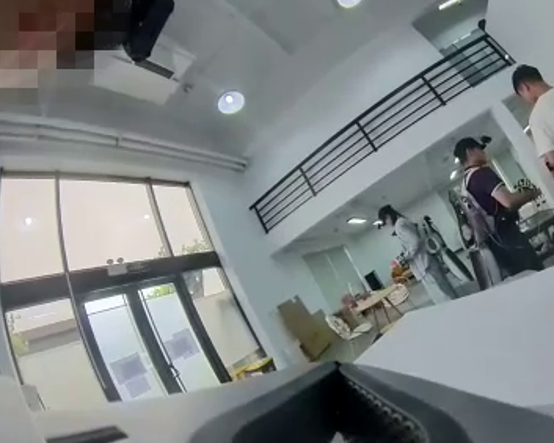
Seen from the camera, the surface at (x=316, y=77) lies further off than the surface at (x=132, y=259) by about 0.6 m.
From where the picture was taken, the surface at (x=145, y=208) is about 4.1 m away.
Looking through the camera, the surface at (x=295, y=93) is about 4.3 m away.
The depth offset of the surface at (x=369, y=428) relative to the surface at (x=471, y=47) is -2.5 m.
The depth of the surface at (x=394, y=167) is 3.4 m.
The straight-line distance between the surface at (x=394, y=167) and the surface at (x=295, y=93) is 2.4 m.
